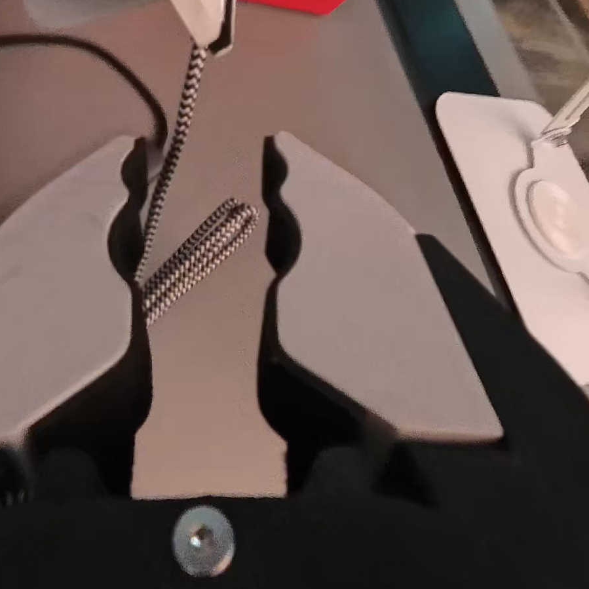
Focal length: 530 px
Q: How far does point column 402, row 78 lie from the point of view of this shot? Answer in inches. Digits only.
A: 16.1
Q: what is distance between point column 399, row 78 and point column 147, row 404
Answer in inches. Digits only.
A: 15.3
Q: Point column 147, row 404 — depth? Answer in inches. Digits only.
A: 3.2
